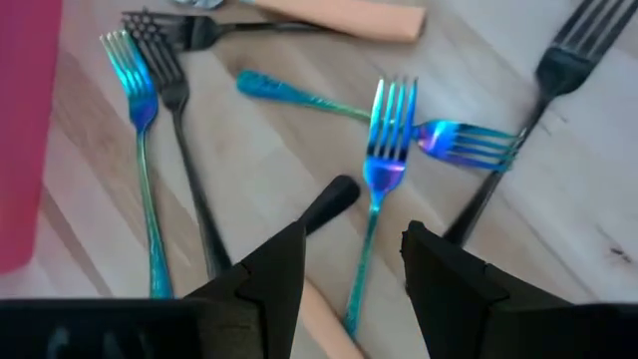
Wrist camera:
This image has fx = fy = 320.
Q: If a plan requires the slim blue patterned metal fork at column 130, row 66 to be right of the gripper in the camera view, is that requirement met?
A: no
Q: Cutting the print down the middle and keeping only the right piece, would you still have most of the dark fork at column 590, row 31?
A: yes
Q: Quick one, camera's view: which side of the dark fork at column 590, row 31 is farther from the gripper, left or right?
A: right
